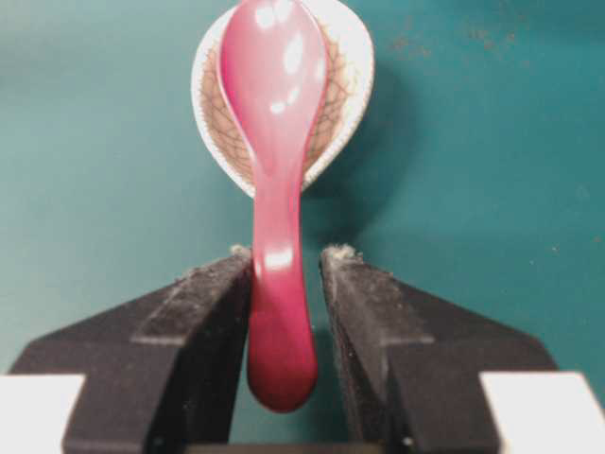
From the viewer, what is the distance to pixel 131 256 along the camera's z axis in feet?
0.698

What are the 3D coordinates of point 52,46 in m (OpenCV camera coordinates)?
(-0.110, -0.085, 0.275)

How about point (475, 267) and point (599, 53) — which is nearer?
point (475, 267)

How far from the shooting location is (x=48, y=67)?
0.879ft

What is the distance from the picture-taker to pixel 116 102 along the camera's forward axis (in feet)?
0.827

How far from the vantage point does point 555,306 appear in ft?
0.613

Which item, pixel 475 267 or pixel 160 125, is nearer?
pixel 475 267

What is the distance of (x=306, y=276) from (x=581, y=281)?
86 mm

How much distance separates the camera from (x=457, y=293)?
19.3cm

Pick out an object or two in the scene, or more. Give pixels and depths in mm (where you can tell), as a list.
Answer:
- spoon [276,181]
- small speckled dish [356,91]: 207 mm

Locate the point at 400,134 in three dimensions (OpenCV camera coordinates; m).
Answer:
(0.038, -0.037, 0.227)

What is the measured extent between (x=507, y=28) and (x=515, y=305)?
0.123 meters

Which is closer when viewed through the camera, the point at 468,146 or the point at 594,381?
the point at 594,381

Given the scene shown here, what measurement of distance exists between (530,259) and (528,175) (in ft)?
0.109

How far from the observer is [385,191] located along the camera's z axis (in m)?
0.215

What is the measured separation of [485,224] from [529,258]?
0.059 ft

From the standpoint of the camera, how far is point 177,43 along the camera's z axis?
266mm

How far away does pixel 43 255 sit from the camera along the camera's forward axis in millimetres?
217
